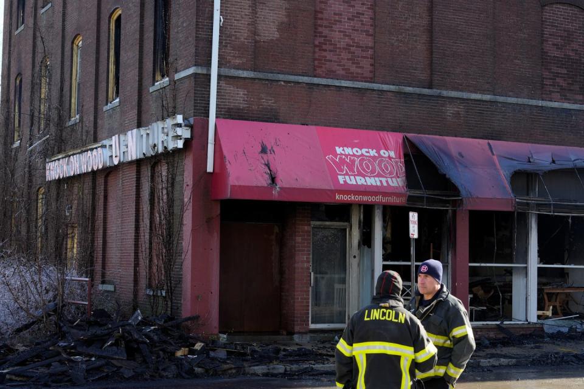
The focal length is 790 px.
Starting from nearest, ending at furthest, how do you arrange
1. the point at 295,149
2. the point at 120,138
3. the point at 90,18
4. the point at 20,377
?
1. the point at 20,377
2. the point at 295,149
3. the point at 120,138
4. the point at 90,18

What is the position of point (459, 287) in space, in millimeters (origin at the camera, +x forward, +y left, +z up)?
(16969, -3596, -1990)

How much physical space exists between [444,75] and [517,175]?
2.72 m

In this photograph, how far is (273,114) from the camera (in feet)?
52.1

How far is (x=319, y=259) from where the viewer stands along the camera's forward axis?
16797mm

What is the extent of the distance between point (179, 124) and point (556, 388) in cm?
828

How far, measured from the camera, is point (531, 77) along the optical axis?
18.3 m

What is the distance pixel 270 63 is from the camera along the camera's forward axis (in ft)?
52.5

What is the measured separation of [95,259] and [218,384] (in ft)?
30.7

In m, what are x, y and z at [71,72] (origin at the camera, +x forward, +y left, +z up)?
(22.83, 6.36, 3.52)

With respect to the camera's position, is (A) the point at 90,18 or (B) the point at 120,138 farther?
(A) the point at 90,18

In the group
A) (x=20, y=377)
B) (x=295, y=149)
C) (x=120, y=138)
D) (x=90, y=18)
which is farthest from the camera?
(x=90, y=18)

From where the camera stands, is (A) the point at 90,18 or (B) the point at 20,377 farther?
(A) the point at 90,18

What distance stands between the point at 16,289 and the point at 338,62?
7930mm

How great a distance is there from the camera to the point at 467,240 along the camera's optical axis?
17.2 m

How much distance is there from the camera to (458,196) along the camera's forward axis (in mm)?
16281

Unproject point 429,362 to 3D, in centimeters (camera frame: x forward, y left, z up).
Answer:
(593, -103, -126)

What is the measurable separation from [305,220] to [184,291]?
2849 mm

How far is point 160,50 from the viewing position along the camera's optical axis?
1748 cm

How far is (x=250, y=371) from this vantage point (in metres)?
12.9

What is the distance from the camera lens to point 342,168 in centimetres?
1538

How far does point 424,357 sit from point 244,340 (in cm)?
1020

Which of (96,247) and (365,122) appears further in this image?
(96,247)
